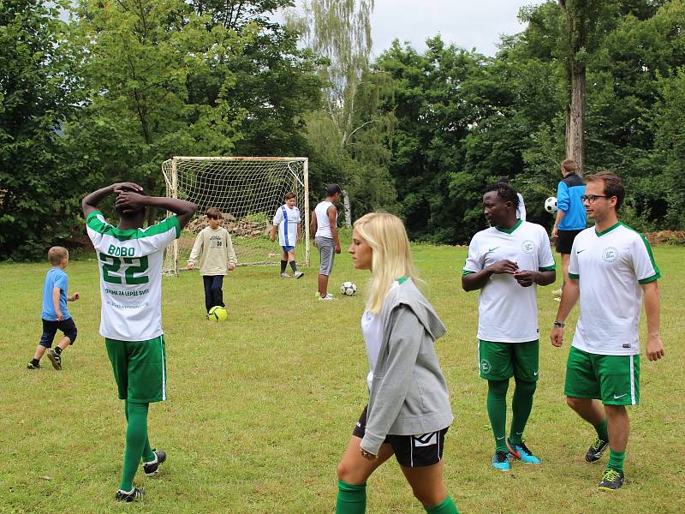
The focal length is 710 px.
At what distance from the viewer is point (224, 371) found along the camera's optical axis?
7855 millimetres

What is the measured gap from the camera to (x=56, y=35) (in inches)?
855

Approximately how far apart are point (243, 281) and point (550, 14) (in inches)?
483

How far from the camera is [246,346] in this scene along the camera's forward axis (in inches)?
359

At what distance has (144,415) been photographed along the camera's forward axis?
4.53 m

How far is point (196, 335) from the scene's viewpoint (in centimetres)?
983

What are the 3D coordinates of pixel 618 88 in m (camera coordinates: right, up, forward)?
(14.17, 8.63, 36.38)

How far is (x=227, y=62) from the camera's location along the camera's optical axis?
33938 millimetres

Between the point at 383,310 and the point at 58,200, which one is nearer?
the point at 383,310

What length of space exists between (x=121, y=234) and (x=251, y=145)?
30.5 metres

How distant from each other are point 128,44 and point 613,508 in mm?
22191

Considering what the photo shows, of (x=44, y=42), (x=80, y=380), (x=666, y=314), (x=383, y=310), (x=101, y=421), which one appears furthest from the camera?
(x=44, y=42)

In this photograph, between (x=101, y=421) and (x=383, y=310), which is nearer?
(x=383, y=310)

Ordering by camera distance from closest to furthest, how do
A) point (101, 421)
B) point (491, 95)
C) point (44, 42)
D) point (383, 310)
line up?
1. point (383, 310)
2. point (101, 421)
3. point (44, 42)
4. point (491, 95)

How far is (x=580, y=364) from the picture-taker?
4.80 m

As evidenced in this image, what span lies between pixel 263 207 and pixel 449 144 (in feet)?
84.2

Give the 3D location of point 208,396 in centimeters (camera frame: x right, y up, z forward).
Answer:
(-130, -135, 689)

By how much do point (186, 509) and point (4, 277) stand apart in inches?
557

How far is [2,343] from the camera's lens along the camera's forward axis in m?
9.35

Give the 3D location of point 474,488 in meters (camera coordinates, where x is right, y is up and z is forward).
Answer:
(0.88, -1.54, 4.73)

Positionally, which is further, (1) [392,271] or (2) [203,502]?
(2) [203,502]

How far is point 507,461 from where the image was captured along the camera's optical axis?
5074mm

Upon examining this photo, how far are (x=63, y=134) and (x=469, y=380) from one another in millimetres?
18653
